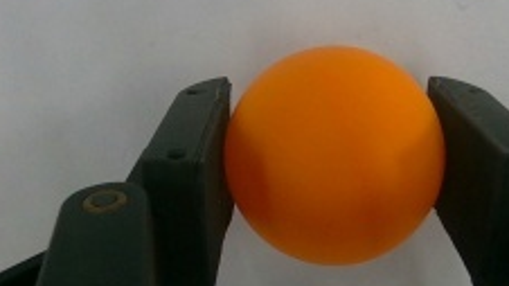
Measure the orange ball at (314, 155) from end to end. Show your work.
Actual span ≈ 4.0 cm
Endpoints: (226, 155), (442, 155)
Apparent span = 442 - 226 = 216 px
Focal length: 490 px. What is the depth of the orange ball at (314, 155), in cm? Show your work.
Depth = focal length · actual span / apparent span = 490 · 4.0 / 216 = 9.1 cm
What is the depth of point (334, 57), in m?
0.09
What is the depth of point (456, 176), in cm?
8.9
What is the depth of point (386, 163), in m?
0.08
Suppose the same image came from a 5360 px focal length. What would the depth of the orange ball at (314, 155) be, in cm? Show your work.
Depth = focal length · actual span / apparent span = 5360 · 4.0 / 216 = 99.3 cm
